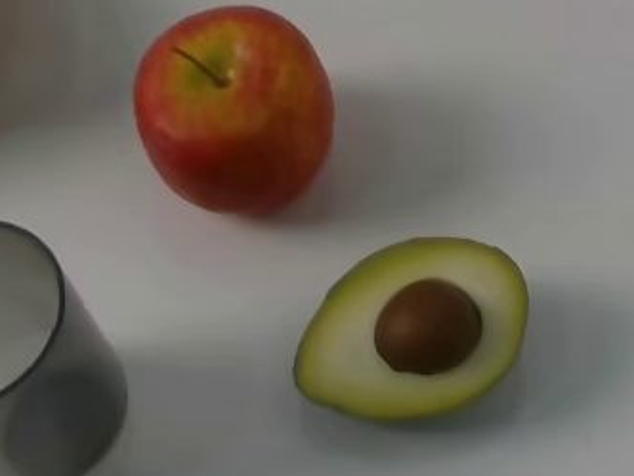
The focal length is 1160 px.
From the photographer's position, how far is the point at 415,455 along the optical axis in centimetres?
44.3

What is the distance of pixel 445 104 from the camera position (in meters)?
0.522

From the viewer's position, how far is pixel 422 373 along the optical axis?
0.425m

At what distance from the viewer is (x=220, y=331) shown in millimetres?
479

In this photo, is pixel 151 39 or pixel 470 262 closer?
pixel 470 262

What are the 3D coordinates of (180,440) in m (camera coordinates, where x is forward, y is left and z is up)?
(0.458, 0.053, -0.079)

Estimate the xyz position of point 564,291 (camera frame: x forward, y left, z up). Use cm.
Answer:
(46.9, -10.0, -2.2)

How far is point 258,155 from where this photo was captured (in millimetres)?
451

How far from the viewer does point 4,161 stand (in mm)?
536

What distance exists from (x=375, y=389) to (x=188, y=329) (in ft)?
0.307

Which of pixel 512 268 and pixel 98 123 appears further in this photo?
pixel 98 123

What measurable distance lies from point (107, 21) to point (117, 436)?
0.214 m

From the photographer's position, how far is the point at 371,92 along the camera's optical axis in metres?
0.530

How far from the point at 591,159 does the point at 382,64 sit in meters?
0.107

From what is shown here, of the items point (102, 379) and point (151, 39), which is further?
point (151, 39)

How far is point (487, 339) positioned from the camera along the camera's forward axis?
16.72 inches

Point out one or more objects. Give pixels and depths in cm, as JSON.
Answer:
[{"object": "brown pit", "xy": [415, 329], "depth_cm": 42.0}, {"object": "red apple", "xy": [233, 109], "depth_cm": 44.7}]

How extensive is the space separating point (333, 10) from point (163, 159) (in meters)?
0.140
